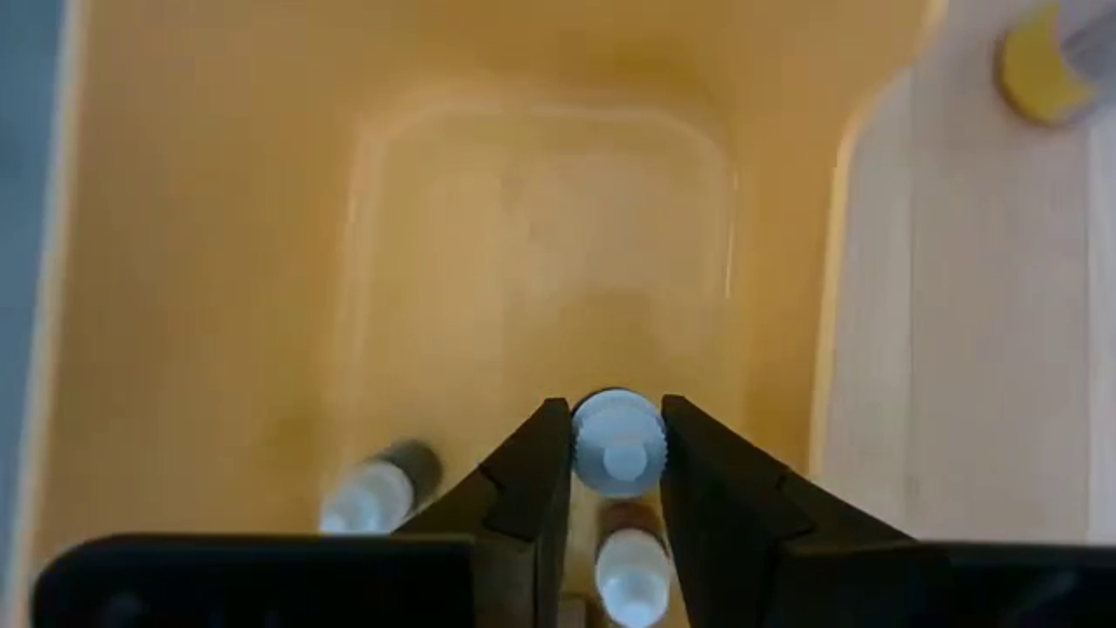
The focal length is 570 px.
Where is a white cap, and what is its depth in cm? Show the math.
Position in the image: (367, 508)
Endpoints: (332, 497), (414, 497)
Span in pixels = 414 - 332 = 82 px
Real span ≈ 1.9 cm
Distance from the camera = focal length × real span / span in pixels = 570 × 1.9 / 82 = 13.2 cm
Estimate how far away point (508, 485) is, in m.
0.068
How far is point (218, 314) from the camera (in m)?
0.123
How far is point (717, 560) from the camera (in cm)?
7.1
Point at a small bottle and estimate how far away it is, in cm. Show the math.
Position in the image: (618, 419)
Endpoints: (620, 389), (620, 496)
Span in pixels = 496 - 389 = 107 px
Real span ≈ 1.7 cm
Distance from the camera = focal length × real span / span in pixels = 570 × 1.7 / 107 = 9.1 cm
